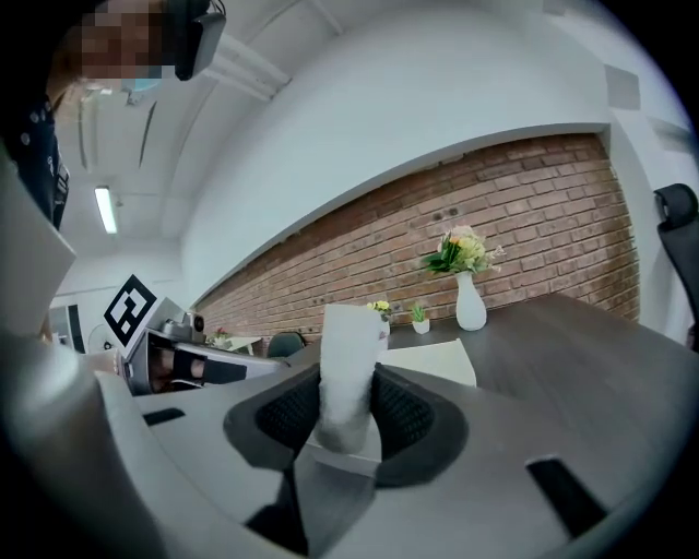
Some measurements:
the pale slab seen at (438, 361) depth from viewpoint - 26.1cm
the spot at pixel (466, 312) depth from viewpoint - 46.6cm
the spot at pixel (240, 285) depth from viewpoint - 142.7cm
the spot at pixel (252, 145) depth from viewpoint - 97.7cm
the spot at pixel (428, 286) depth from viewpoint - 67.4cm
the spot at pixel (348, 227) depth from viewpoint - 82.8cm
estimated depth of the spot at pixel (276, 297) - 116.2cm
